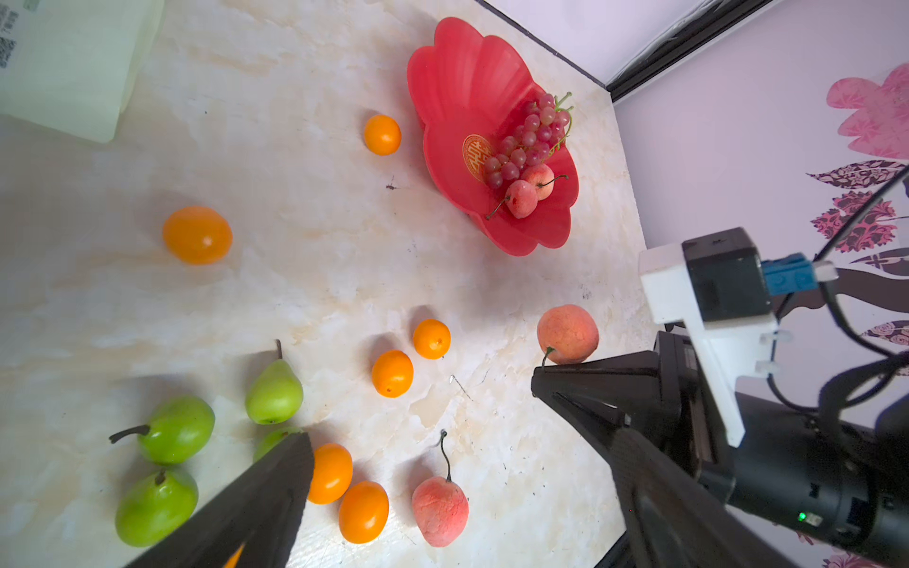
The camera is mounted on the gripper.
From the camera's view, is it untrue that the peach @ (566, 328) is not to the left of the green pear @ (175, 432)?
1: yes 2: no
2
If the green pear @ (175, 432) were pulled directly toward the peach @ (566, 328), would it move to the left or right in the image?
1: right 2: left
1
